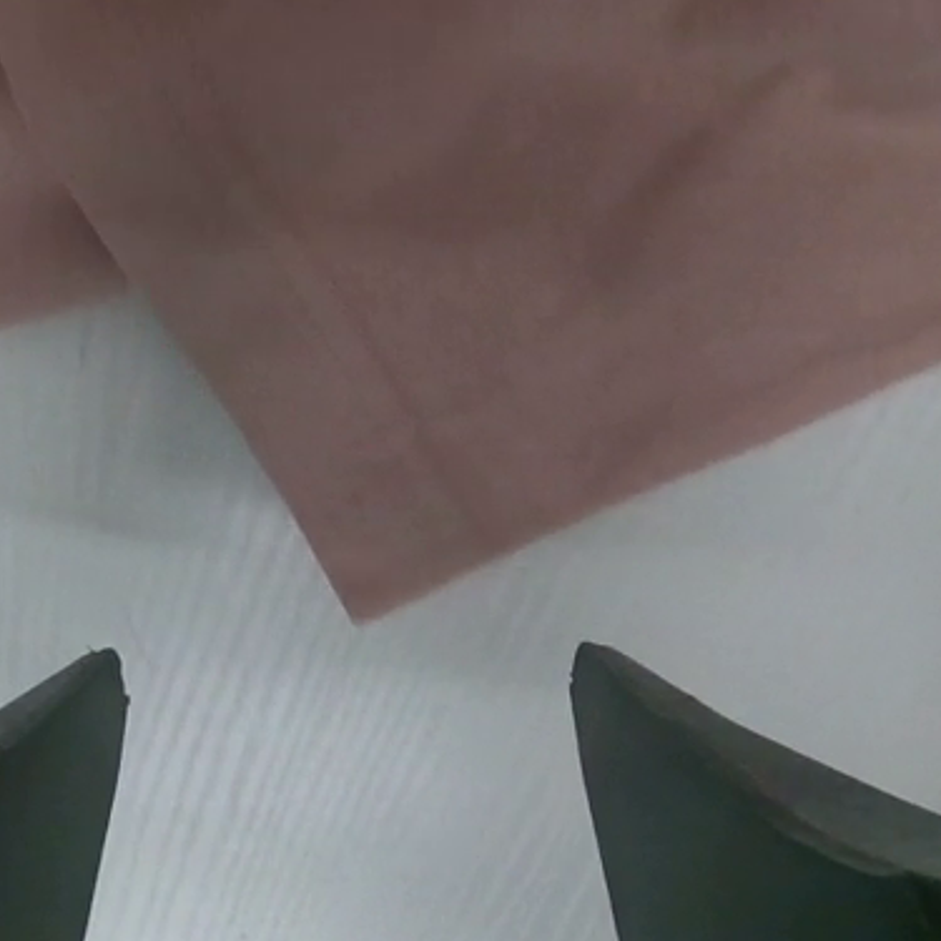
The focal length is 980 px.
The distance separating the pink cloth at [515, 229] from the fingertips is 7.3 cm.
